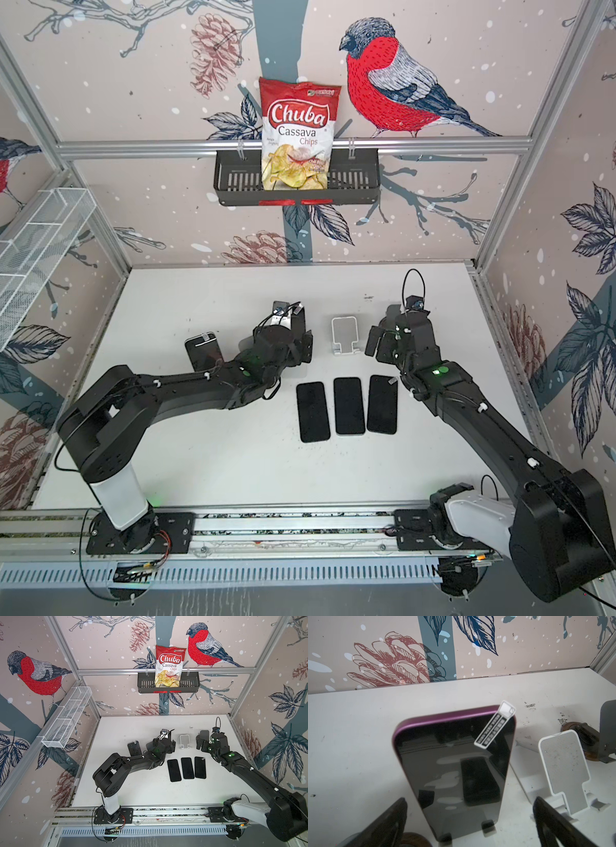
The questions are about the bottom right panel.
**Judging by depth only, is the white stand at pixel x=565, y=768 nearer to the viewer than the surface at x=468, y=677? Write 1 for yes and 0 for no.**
1

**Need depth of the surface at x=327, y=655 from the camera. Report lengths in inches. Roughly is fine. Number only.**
13

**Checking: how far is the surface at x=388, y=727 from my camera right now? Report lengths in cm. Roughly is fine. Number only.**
30

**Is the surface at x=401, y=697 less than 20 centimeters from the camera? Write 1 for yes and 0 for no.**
0

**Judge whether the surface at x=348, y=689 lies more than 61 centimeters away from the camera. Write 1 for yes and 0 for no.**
0

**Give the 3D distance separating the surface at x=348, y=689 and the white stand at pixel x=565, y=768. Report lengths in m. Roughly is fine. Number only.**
0.55

